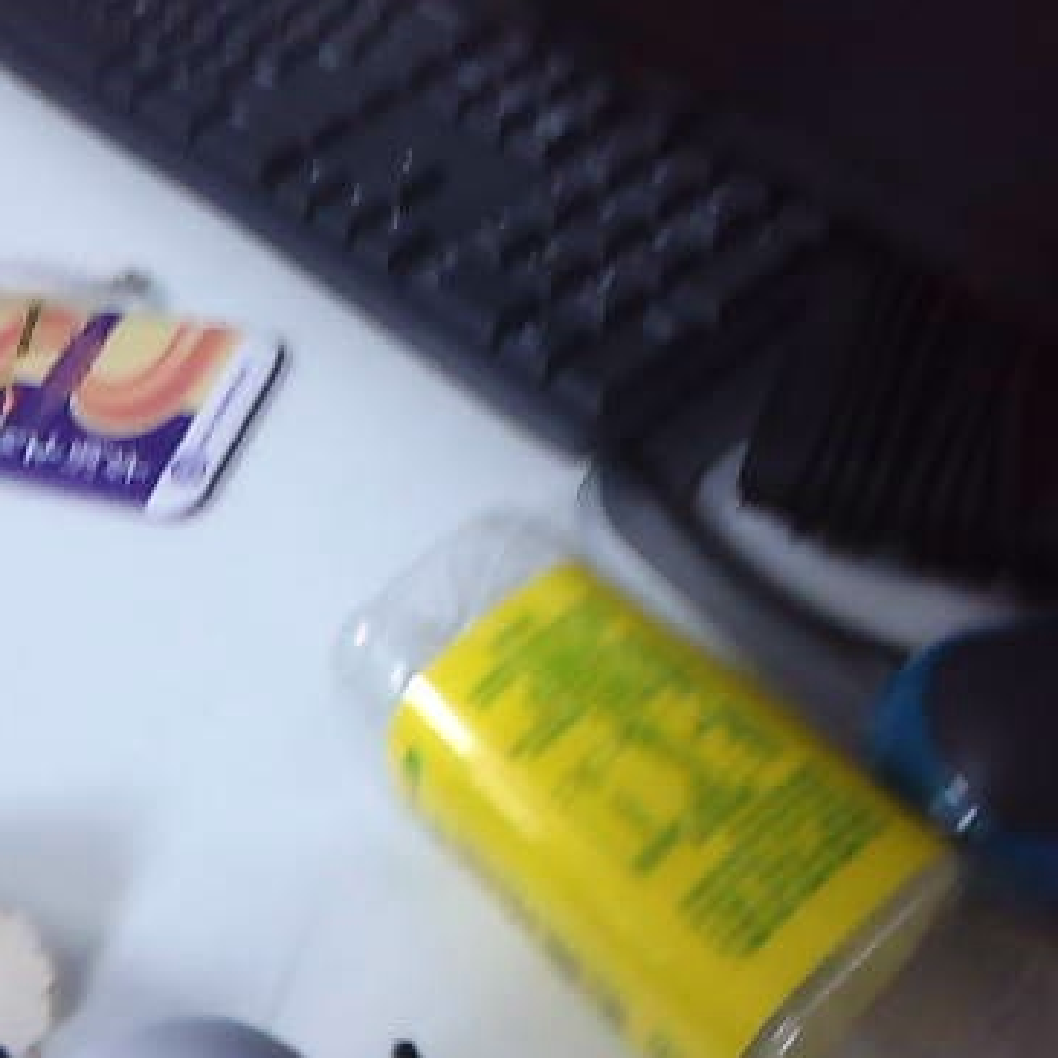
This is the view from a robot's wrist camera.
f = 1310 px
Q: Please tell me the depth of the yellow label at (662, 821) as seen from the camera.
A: 214 mm.
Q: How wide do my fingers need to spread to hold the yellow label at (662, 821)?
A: 57 mm.
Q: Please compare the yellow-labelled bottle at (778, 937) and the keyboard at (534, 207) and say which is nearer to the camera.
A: The yellow-labelled bottle.
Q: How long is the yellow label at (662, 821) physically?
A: 81 mm.
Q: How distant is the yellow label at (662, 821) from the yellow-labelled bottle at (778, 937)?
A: 25 mm.
